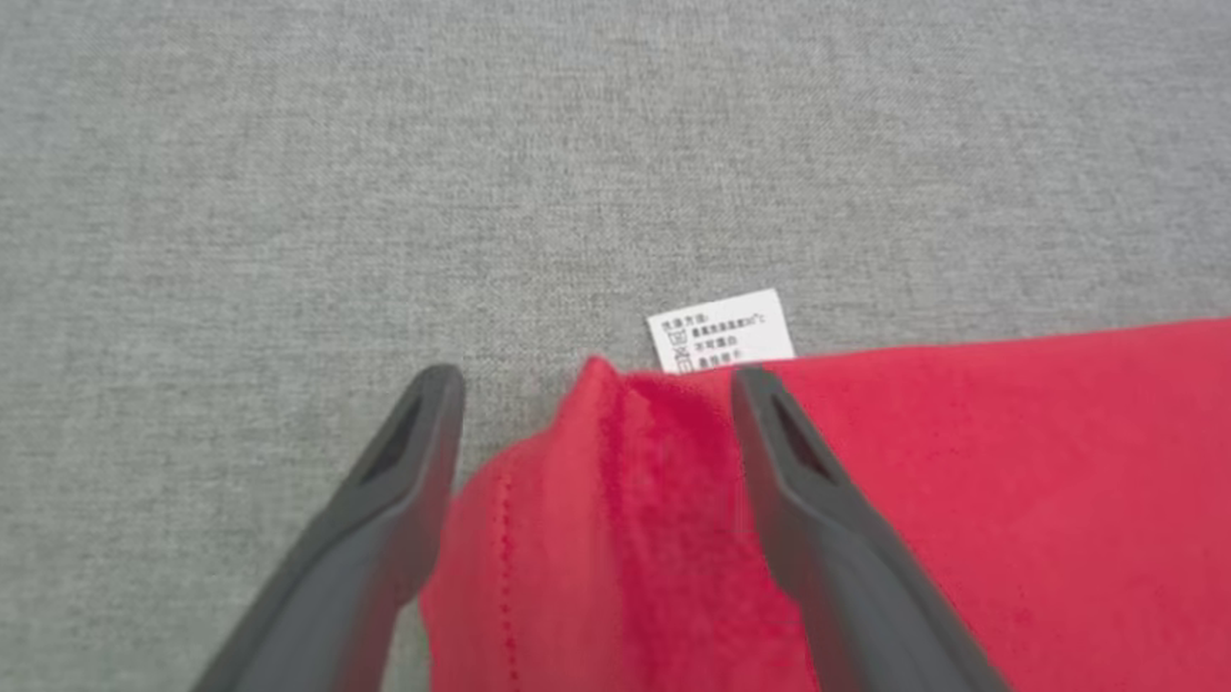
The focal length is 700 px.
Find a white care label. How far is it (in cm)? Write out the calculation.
Location: (720, 331)
Endpoints: (656, 351), (786, 320)
Span in pixels = sqrt((786 - 656)^2 + (351 - 320)^2) = 134 px
Real span: about 2.7 cm
Depth = focal length * real span / span in pixels = 700 * 2.7 / 134 = 14.1 cm
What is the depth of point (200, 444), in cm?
12.2
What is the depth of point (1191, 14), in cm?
18.3
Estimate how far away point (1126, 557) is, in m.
0.12
